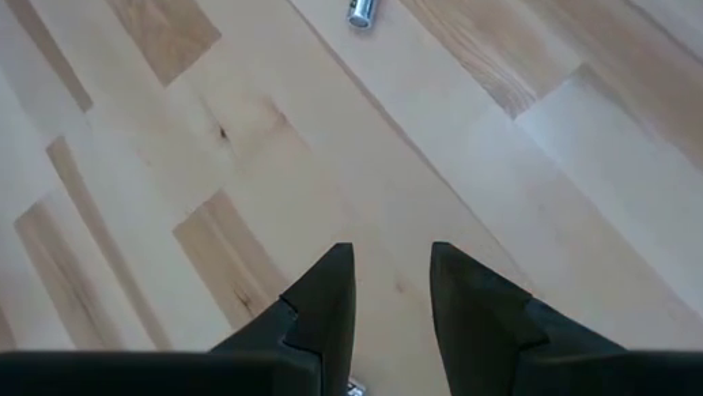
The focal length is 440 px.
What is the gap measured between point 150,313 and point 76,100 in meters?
0.14

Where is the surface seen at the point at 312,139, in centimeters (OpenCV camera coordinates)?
(-2.1, -3.1, 23.5)

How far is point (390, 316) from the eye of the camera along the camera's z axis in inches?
8.39

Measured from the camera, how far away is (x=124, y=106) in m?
0.27

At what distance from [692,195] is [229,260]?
22.2 centimetres

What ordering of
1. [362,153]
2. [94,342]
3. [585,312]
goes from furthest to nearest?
1. [94,342]
2. [362,153]
3. [585,312]

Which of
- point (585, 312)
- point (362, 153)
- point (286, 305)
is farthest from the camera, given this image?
point (362, 153)

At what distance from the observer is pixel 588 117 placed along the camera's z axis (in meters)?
0.20

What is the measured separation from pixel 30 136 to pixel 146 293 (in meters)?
0.14

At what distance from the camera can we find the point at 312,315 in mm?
69

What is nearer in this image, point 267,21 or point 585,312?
point 585,312

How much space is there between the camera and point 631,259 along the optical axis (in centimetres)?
19.3

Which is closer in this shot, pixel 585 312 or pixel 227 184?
pixel 585 312

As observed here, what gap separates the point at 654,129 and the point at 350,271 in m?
0.18

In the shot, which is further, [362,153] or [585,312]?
[362,153]

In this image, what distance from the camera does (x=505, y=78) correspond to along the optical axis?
0.22 metres

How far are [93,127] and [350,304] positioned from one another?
0.821ft

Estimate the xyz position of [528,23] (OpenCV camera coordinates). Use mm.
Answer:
(88, -87, 217)

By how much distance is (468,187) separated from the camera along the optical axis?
213 mm

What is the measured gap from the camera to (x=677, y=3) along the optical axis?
20.3 centimetres

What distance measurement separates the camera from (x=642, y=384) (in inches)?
1.50

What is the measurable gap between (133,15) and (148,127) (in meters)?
0.08

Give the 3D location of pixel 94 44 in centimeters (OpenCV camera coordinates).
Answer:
(-16.5, -9.9, 27.8)
